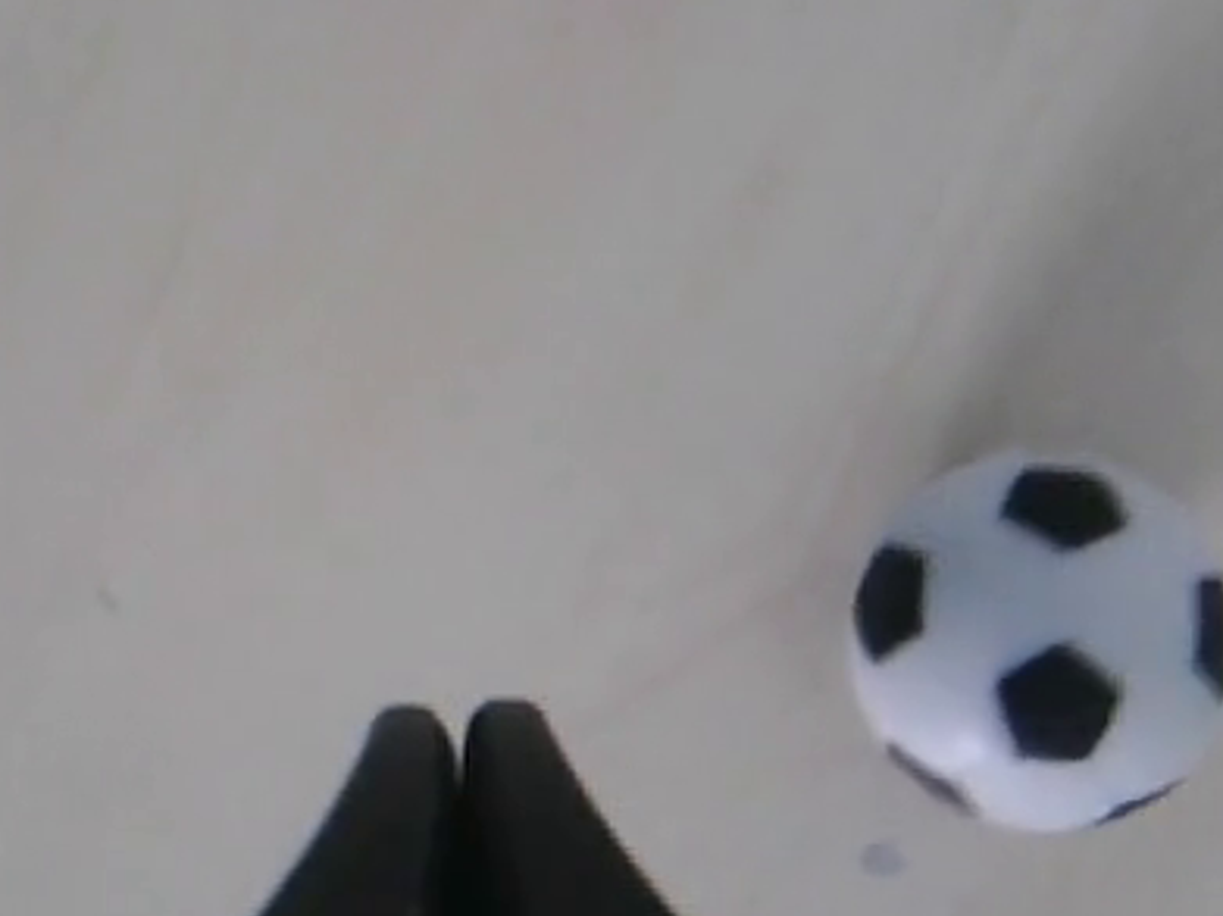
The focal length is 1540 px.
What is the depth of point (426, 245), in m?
0.167
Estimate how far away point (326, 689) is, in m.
0.179
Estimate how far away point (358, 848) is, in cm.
9.2
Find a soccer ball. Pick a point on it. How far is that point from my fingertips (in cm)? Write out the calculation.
Where the fingertips would meet: at (464, 816), depth ≈ 12.0 cm
Soccer ball: at (1043, 611), depth ≈ 13.5 cm
Ahead = object depth − fingertip depth = 13.5 − 12.0 = 1.5 cm
Right of the fingertips ≈ 5.0 cm
Down from the fingertips ≈ -1.4 cm
Straight-line distance = √(ahead² + right² + down²) = √(1.5² + 5.0² + (-1.4)²) = 5.4 cm
